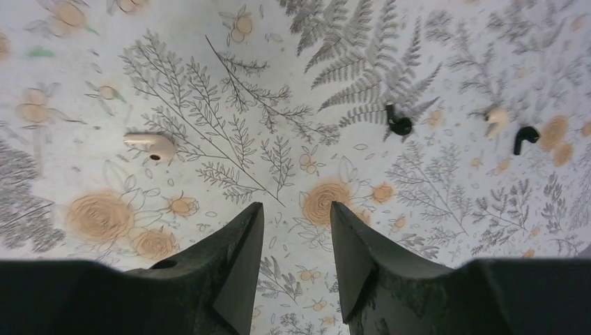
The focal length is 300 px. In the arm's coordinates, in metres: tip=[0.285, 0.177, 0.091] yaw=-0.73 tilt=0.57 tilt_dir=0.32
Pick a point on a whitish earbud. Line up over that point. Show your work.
Whitish earbud: at (161, 150)
Where the gripper would land: (262, 152)
Gap right in the picture ≈ -0.069 m
Gap up in the picture ≈ 0.011 m
Picture right, in the arm's axes = (cos(yaw), sin(yaw)) = (cos(-0.73), sin(-0.73)) = (0.745, -0.667)
Picture up, in the arm's axes = (-sin(yaw), cos(yaw)) = (0.667, 0.745)
Move = gap right × picture right + gap up × picture up = -0.069 × (0.745, -0.667) + 0.011 × (0.667, 0.745) = (-0.044, 0.054) m
Target = tip + move = (0.285, 0.177) + (-0.044, 0.054) = (0.241, 0.231) m
Distance to move = √((-0.044)² + 0.054²) = 0.070 m
Lined up to begin with (within 0.02 m)? 0.070 ≥ 0.02, so no
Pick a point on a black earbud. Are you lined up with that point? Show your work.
Black earbud: at (528, 134)
Where the gripper would land: (262, 152)
Gap right in the picture ≈ 0.269 m
Gap up in the picture ≈ -0.009 m (as if seen from straight overhead; perspective puts the point's pixel above the landing spot)
Picture right, in the arm's axes = (cos(yaw), sin(yaw)) = (cos(-0.73), sin(-0.73)) = (0.745, -0.667)
Picture up, in the arm's axes = (-sin(yaw), cos(yaw)) = (0.667, 0.745)
Move = gap right × picture right + gap up × picture up = 0.269 × (0.745, -0.667) + (-0.009) × (0.667, 0.745) = (0.194, -0.186) m
Target = tip + move = (0.285, 0.177) + (0.194, -0.186) = (0.479, -0.009) m
Distance to move = √(0.194² + (-0.186)²) = 0.269 m
Lined up (within 0.02 m)? 0.269 ≥ 0.02, so no
